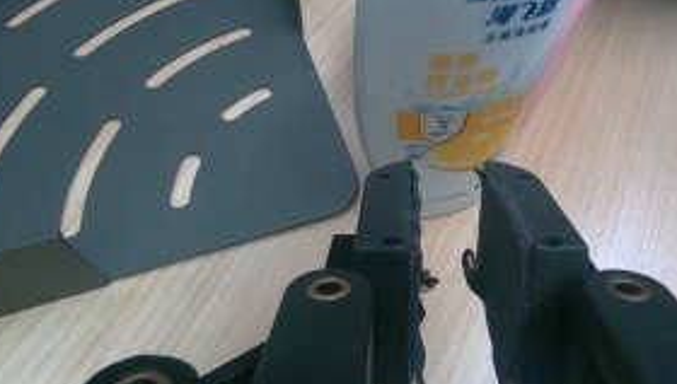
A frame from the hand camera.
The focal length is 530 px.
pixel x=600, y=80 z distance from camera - 24.8 centimeters
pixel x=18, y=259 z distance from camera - 17.2 centimeters
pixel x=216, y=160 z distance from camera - 22.8 centimeters
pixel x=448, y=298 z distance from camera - 19.5 centimeters
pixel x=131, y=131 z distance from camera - 23.7 centimeters
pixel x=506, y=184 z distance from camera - 9.3 centimeters
